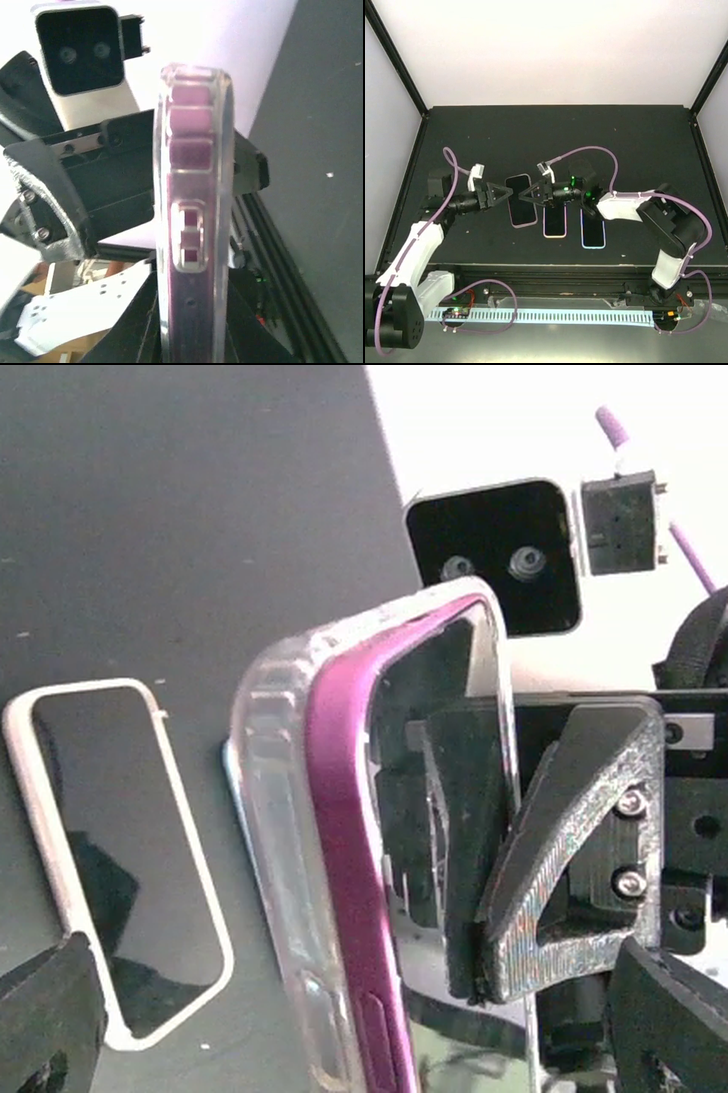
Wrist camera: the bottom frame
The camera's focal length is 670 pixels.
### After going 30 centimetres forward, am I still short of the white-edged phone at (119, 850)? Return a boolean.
False

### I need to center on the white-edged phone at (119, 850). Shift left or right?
Left

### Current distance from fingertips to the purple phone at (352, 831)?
About 3.3 centimetres

